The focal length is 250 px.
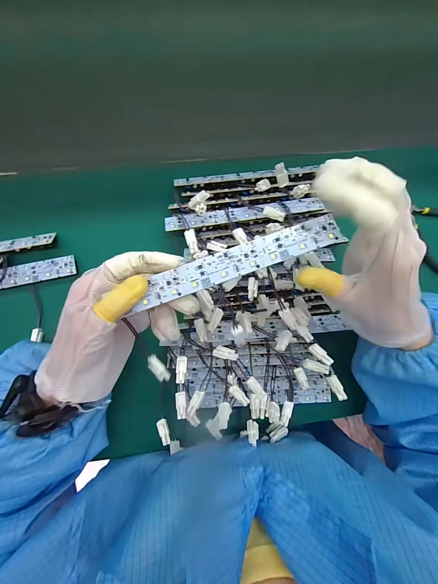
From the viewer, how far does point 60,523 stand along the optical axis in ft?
0.747

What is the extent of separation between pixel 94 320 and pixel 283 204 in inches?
9.80

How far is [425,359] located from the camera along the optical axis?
21.5 cm

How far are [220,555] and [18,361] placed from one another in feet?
0.840

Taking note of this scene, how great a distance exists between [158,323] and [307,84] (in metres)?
0.511

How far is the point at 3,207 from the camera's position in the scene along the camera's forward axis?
0.554m

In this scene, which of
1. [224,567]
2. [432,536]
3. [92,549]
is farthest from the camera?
[92,549]

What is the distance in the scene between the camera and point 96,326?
0.174 metres

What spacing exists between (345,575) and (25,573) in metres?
0.240

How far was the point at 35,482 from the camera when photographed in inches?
8.83

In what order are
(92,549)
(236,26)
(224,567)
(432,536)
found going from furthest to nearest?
1. (236,26)
2. (92,549)
3. (432,536)
4. (224,567)

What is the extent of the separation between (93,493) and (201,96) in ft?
2.046

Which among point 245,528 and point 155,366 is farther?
point 155,366

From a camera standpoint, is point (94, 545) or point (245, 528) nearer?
point (245, 528)

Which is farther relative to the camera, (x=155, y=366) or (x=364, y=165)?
(x=155, y=366)

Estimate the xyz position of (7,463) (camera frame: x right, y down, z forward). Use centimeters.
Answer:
(-16.8, 13.6, 19.7)

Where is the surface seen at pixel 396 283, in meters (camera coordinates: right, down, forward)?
(0.126, -0.006, 0.177)

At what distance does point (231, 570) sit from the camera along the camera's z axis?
0.162m

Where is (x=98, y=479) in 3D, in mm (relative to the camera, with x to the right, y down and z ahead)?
(-132, 206, 273)

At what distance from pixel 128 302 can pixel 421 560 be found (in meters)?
0.278

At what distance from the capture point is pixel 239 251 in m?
0.195

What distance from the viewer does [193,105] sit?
0.474m

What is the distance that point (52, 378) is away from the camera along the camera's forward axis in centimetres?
18.3
